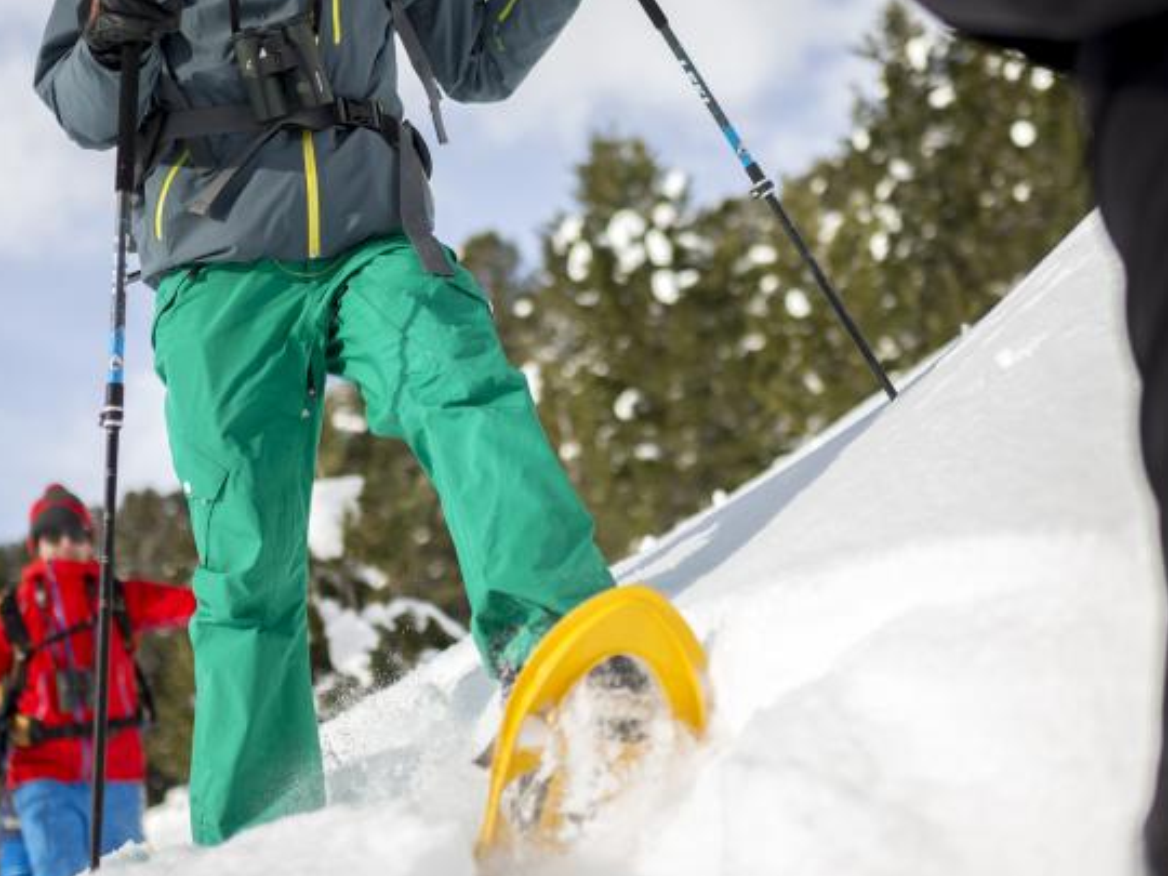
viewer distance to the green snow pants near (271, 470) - 182.7 cm
